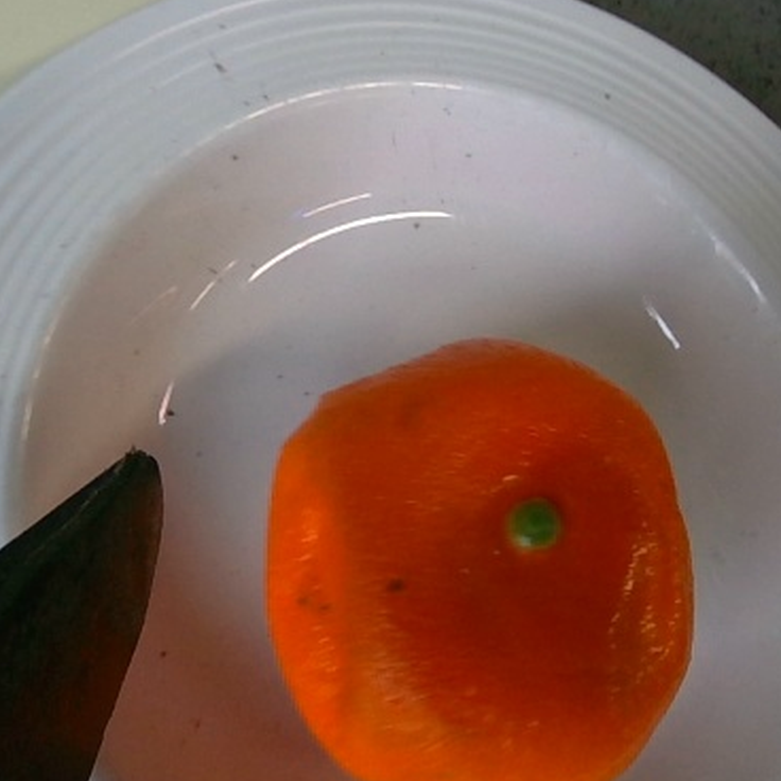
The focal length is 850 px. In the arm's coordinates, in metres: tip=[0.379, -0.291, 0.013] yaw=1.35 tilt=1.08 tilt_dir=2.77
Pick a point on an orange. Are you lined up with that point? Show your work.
Orange: at (478, 584)
Where the gripper would land if it went straight down: (451, 518)
Gap right in the picture ≈ 0.004 m
Gap up in the picture ≈ -0.008 m
Picture right, in the arm's axes = (cos(yaw), sin(yaw)) = (cos(1.35), sin(1.35)) = (0.219, 0.976)
Picture up, in the arm's axes = (-sin(yaw), cos(yaw)) = (-0.976, 0.219)
Move = gap right × picture right + gap up × picture up = 0.004 × (0.219, 0.976) + (-0.008) × (-0.976, 0.219) = (0.009, 0.002) m
Target = tip + move = (0.379, -0.291) + (0.009, 0.002) = (0.388, -0.289) m
Length of the move = √(0.009² + 0.002²) = 0.009 m
Lined up (within 0.02 m)? 0.009 < 0.02, so yes
